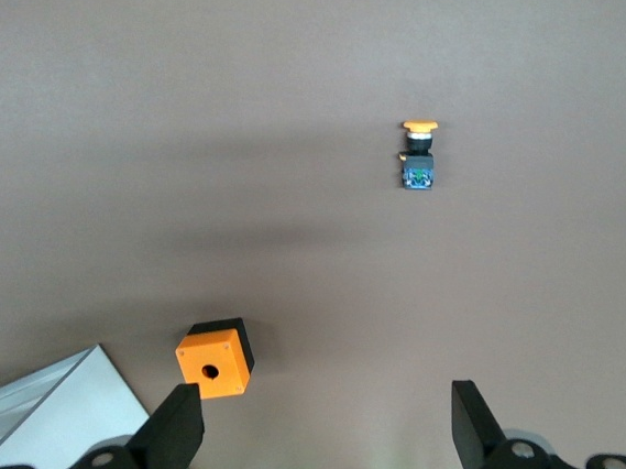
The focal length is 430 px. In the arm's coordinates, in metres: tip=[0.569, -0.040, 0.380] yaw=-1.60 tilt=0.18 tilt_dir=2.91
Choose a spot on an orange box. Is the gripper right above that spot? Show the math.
Orange box: at (216, 359)
Going straight down, the gripper lands at: (353, 193)
Gap right in the image ~ -0.173 m
Gap up in the image ~ -0.197 m
Image right, in the arm's axes = (cos(yaw), sin(yaw)) = (cos(-1.60), sin(-1.60)) = (-0.029, -1.000)
Image up, in the arm's axes = (-sin(yaw), cos(yaw)) = (1.000, -0.029)
Move = gap right * image right + gap up * image up = -0.173 * (-0.029, -1.000) + (-0.197) * (1.000, -0.029) = (-0.192, 0.179) m
Goal = tip + move = (0.569, -0.040) + (-0.192, 0.179) = (0.377, 0.139) m
Length of the move = sqrt((-0.192)**2 + 0.179**2) = 0.262 m
Lined up (within 0.02 m)? 0.262 >= 0.02, so no
